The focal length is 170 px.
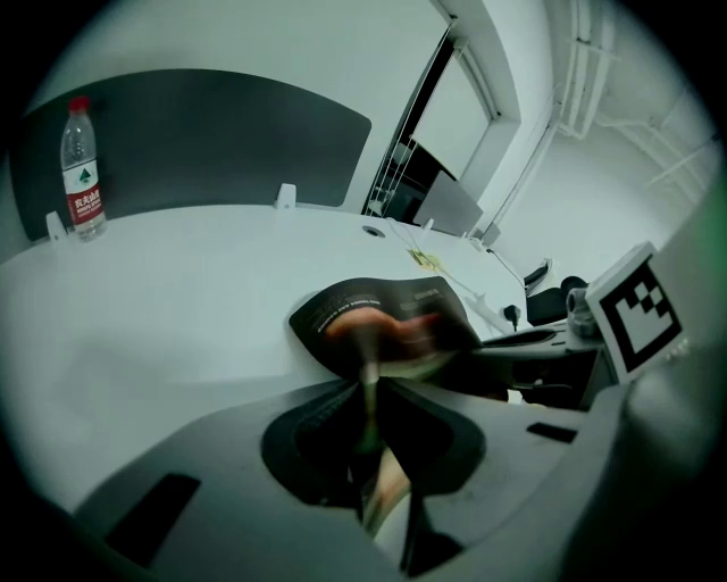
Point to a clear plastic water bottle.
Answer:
(81, 171)

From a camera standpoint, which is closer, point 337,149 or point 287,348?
point 287,348

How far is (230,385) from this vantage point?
0.331 ft

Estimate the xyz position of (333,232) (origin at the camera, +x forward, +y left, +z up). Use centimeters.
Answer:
(35.0, 6.7, 12.5)

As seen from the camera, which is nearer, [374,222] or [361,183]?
[374,222]

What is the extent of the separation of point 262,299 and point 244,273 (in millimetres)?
49

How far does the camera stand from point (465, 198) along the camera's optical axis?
74.5cm

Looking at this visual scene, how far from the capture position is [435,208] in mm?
682

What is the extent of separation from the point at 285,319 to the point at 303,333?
3.5 cm

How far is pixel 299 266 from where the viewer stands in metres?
0.230

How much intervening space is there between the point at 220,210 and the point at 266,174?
0.115 metres

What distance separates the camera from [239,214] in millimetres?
267

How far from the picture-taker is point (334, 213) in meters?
0.442

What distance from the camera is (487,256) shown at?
103.2cm

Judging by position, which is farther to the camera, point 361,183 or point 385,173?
point 385,173

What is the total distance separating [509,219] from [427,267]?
88.12 inches

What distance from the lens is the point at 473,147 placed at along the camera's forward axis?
86.5 centimetres

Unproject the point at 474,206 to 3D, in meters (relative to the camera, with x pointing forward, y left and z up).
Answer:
(0.865, -0.661, 0.511)
